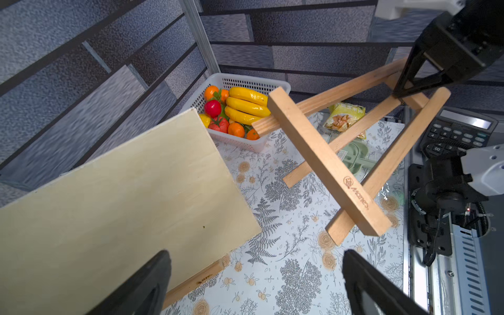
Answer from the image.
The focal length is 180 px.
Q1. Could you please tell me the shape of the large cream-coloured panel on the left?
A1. It looks rectangular, with flat sides and squared corners.

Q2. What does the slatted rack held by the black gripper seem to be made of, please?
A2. It seems to be made of light-coloured wood.

Q3. Is the leaning board seen at (122, 204) located at the right of the gripper, in this picture? Return a boolean.
A3. false

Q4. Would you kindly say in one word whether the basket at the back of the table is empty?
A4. No

Q5. What's the remaining forward stroke to the leaning board seen at (122, 204)?
A5. The approach depth from the fingertips to the leaning board seen at (122, 204) is about 0.164 metres.

